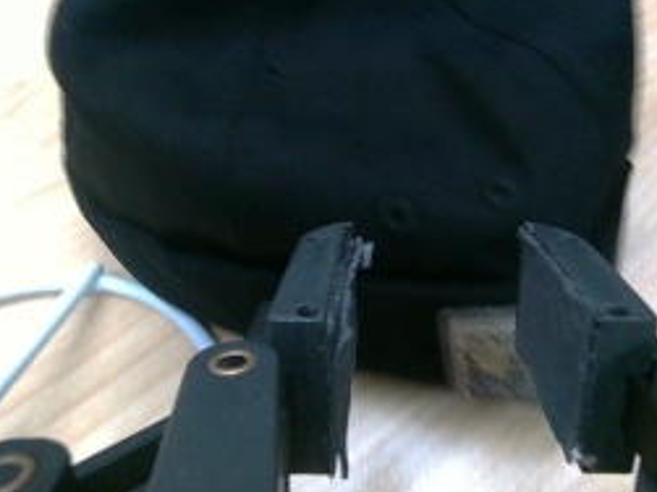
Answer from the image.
Pixel (514, 456) or pixel (564, 58), farther from camera? Tell me briefly. I'd go with pixel (514, 456).
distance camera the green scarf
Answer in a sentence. I don't see the green scarf anywhere in the frame.
How far away from the viewer does pixel (647, 192) sit? Tell me briefly. Close to 18.4 centimeters.
